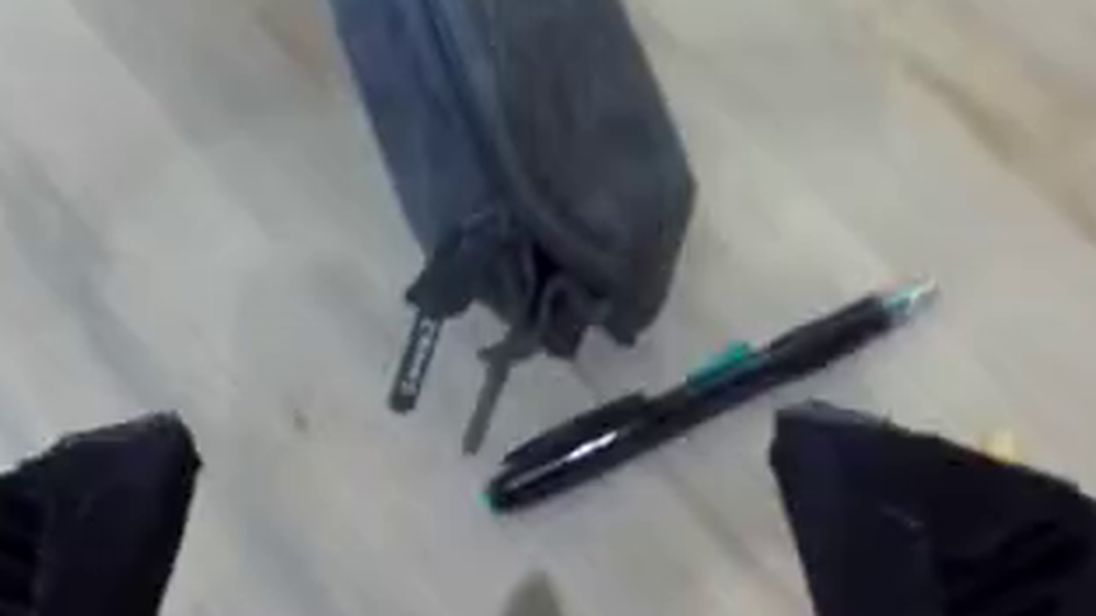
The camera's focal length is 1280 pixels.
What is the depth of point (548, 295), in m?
0.351
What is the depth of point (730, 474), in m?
0.376
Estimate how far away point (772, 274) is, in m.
0.385
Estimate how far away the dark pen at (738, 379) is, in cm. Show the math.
True span: about 14.1 cm
Opposite edges: (487, 491), (932, 293)
Span in the image = sqrt((932 - 487)^2 + (491 - 293)^2) = 487 px
Depth = focal length * true span / span in the image = 1280 * 14.1 / 487 = 37.1 cm
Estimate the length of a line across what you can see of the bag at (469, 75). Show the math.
True span: about 8.2 cm
Opposite edges: (362, 96), (637, 43)
Span in the image = sqrt((637 - 362)^2 + (96 - 43)^2) = 280 px
